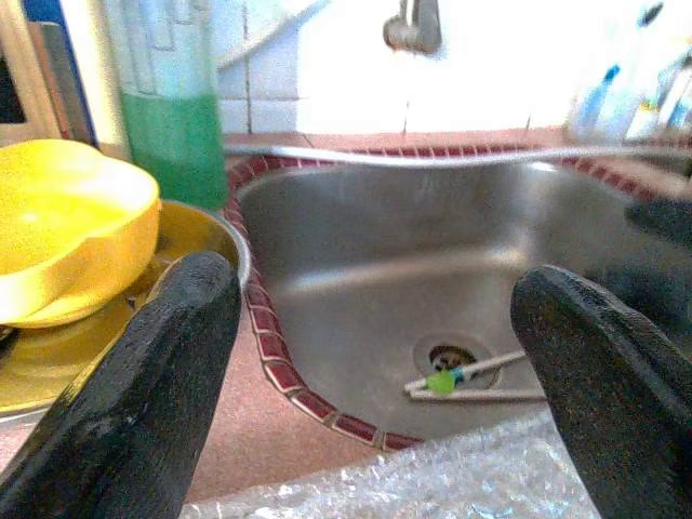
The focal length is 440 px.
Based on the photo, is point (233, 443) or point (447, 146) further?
point (447, 146)

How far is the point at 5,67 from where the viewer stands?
0.784 feet

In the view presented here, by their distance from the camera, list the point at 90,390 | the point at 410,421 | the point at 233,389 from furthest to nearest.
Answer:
1. the point at 410,421
2. the point at 233,389
3. the point at 90,390

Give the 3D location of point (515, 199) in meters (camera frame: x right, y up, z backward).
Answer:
(0.205, 0.075, -0.540)

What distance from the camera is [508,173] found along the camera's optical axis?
20.49 inches

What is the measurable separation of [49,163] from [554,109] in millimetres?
619

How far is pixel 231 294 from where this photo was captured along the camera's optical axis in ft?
0.305

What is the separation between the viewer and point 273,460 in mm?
163

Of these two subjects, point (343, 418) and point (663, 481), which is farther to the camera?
point (343, 418)

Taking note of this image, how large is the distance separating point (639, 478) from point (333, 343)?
391 millimetres

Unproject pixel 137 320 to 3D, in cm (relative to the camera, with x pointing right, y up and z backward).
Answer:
(-3.5, -1.0, -7.2)

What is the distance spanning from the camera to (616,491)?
0.226ft

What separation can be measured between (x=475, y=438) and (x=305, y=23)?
434 mm

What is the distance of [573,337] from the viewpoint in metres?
0.081

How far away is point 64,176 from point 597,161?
0.525 m

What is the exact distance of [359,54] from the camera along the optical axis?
0.485 metres

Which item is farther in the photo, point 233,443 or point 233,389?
point 233,389

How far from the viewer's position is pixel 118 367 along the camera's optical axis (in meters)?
0.063

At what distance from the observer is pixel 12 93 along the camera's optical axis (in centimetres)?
24.6

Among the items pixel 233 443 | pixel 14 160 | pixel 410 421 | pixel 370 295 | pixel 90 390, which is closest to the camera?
pixel 90 390

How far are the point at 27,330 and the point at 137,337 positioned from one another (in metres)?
0.176

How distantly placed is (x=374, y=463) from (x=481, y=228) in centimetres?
45.5

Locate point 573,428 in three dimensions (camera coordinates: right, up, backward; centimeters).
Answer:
(4.1, -3.1, -8.0)
